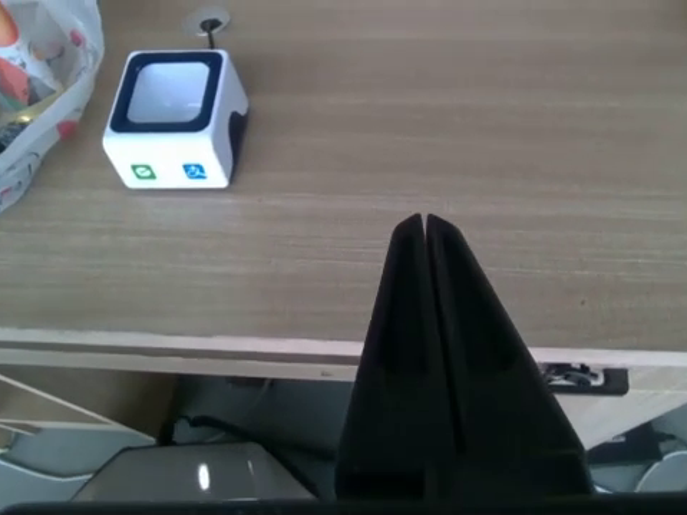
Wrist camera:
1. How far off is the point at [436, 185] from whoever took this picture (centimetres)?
About 42.3 cm from the camera.
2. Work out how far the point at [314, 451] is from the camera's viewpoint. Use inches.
Roughly 39.0 in from the viewpoint.
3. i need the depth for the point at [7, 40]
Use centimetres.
Roughly 45.1 cm.
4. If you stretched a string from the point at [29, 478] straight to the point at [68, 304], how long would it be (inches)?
I'd say 34.7 in.
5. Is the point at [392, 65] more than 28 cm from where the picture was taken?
Yes
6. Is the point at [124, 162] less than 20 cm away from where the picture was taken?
No
